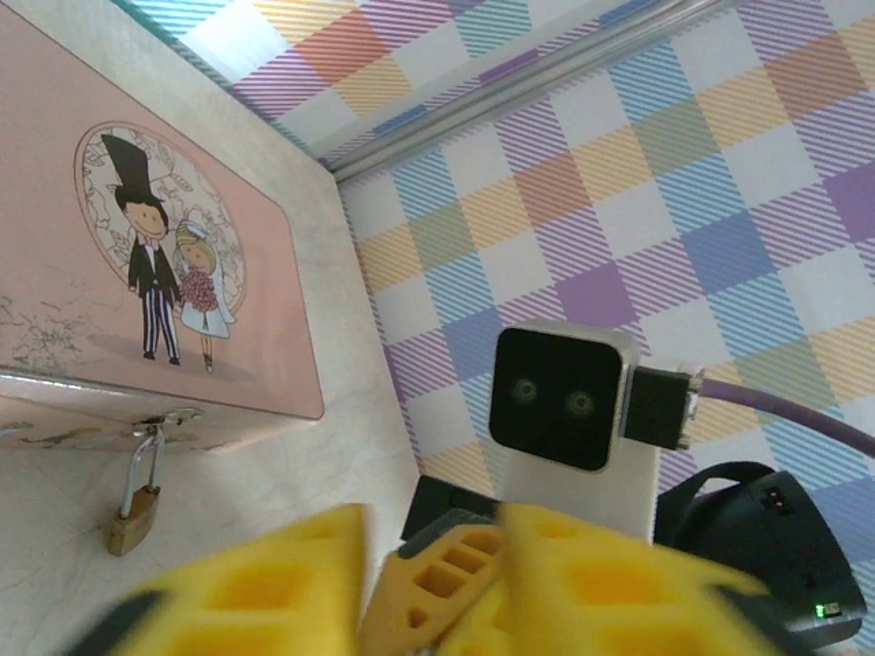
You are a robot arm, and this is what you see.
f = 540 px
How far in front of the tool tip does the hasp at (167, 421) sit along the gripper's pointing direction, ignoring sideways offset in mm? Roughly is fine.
Around 148 millimeters
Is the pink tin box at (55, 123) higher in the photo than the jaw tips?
Yes
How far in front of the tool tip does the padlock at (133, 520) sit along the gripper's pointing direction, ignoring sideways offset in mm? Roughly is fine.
Around 137 millimeters
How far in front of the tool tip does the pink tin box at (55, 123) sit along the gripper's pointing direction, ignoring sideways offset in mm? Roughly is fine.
Around 188 millimeters
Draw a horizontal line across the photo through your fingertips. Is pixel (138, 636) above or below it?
Below
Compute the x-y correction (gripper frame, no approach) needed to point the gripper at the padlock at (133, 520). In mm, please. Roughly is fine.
Left by 154 millimeters, down by 138 millimeters
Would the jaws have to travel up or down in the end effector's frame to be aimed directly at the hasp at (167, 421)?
Down
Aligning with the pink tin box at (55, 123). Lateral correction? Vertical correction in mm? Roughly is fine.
Left by 169 millimeters, up by 51 millimeters
